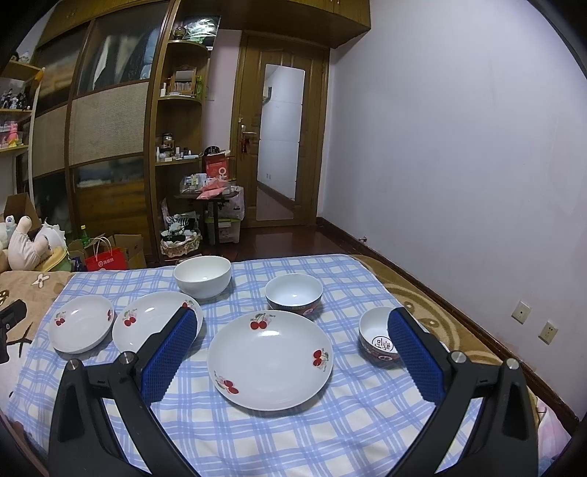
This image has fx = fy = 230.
<question>Say how far the spot at pixel (273, 323) is from the spot at pixel (419, 146). (Unit: mm) Digits only.</question>
<answer>1331</answer>
<question>Figure out whether the spot at pixel (150, 357) or the spot at pixel (170, 252) is nearer the camera.</question>
<answer>spot at pixel (150, 357)</answer>
<question>What depth would a depth sensor at the camera report for the spot at pixel (273, 323), in mm? Digits only.</question>
<answer>376</answer>
<question>is the spot at pixel (376, 253) further away than 2000 millimeters from cam</question>
<answer>no</answer>
